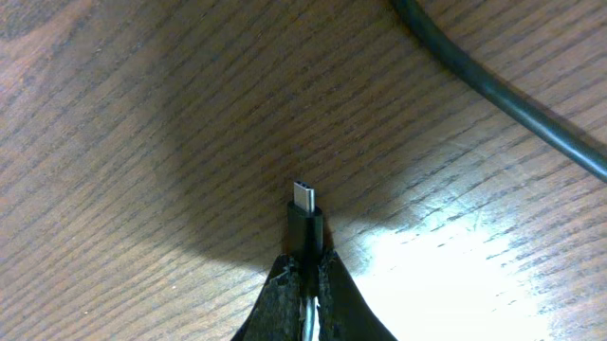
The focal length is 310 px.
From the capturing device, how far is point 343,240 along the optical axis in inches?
3.67

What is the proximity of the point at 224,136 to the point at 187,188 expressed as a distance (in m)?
0.021

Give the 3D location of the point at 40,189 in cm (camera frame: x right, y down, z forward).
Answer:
(-8.5, 0.7, 10.0)

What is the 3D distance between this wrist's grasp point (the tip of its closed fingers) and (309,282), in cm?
0.5

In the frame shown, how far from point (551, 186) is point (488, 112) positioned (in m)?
0.027

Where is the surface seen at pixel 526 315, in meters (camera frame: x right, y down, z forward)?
(0.070, 0.046, 0.095)

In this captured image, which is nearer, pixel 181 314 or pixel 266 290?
pixel 266 290

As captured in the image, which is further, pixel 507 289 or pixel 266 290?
pixel 507 289

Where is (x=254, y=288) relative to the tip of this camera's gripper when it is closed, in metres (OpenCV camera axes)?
(-0.015, 0.005, 0.008)

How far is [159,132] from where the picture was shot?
0.089m

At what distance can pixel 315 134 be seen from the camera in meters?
0.084

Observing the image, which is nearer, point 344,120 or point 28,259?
point 344,120

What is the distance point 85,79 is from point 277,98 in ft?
0.181

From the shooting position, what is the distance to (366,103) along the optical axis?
3.15 inches

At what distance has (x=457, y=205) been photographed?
0.086 m

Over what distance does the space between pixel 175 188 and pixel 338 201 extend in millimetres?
49

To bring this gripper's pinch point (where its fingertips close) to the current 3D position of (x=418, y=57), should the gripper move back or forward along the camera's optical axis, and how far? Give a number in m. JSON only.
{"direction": "back", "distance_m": 0.020}

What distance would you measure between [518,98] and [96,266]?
5.49 inches

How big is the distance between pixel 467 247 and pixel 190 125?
0.287 ft

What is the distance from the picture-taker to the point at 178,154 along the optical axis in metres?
0.090

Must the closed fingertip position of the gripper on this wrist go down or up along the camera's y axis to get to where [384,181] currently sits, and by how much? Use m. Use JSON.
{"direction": "up", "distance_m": 0.031}

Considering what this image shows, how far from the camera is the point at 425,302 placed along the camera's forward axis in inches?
3.83

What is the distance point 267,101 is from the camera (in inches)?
3.25

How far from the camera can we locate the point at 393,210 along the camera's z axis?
8.9cm

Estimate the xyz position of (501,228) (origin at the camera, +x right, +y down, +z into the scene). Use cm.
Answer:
(5.7, 1.7, 8.7)
